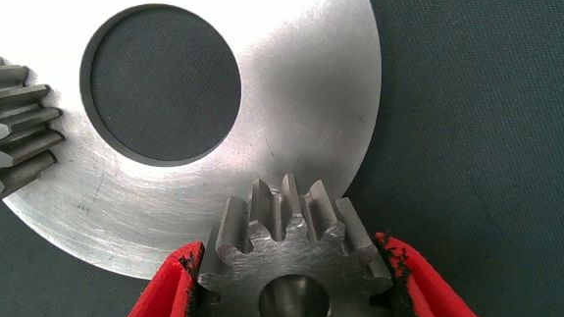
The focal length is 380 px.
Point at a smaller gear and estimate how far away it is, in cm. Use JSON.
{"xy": [291, 296], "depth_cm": 8.4}
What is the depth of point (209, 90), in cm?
12.3
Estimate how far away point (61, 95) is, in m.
0.12
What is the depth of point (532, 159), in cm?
13.2
